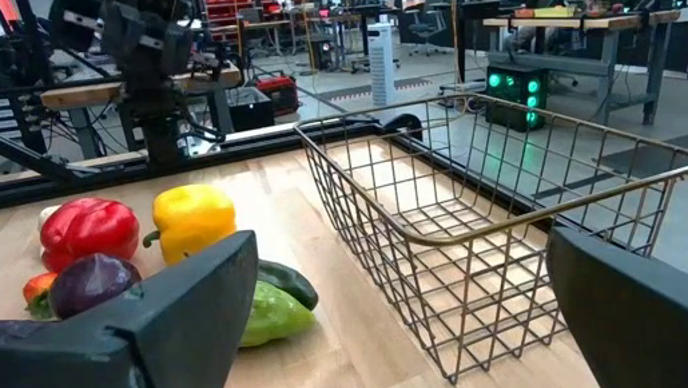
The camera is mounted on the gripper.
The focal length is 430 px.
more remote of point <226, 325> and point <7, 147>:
point <7, 147>
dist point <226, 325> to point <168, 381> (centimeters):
2
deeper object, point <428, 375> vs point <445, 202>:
point <445, 202>
